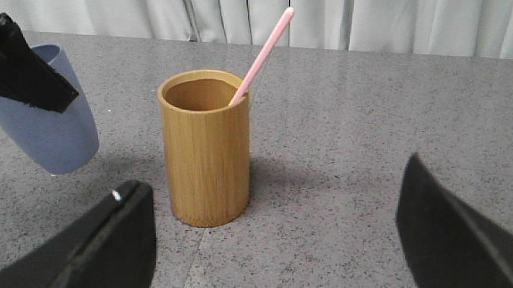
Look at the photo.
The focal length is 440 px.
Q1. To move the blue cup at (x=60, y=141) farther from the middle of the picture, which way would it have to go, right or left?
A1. left

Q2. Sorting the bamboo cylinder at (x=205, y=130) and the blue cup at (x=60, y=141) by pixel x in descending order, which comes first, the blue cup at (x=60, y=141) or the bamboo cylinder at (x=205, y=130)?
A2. the bamboo cylinder

